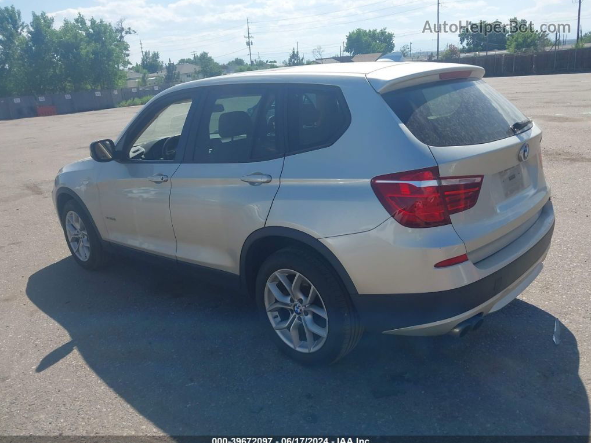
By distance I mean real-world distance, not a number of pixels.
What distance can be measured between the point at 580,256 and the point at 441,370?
2.31 meters

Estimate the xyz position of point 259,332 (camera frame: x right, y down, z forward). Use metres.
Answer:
(-0.28, 0.85, 3.96)

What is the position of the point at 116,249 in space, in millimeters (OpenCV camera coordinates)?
(-1701, 261, 4907)

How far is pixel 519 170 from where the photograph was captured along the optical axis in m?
3.27

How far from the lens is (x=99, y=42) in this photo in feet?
214

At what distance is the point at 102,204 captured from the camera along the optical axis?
488 centimetres

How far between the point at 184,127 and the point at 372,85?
173cm

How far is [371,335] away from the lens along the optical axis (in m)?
3.83

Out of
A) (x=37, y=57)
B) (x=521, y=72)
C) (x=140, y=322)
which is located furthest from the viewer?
(x=37, y=57)

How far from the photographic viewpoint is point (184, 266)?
4.14m

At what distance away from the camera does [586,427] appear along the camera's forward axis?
2.70 m

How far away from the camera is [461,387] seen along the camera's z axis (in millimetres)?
3129

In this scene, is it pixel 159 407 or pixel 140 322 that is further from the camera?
pixel 140 322

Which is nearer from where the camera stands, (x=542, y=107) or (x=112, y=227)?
(x=112, y=227)

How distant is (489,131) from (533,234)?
76cm

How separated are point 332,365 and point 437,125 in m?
1.69

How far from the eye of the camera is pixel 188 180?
391cm

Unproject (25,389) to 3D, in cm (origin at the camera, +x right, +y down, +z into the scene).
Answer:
(-181, 113, 347)

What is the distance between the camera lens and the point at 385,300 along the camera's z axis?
2.89 metres

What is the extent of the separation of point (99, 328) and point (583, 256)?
14.2 ft

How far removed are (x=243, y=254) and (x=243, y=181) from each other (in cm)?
50

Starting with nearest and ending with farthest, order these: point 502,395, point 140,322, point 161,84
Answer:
point 502,395 < point 140,322 < point 161,84

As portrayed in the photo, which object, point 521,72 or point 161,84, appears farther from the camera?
point 161,84
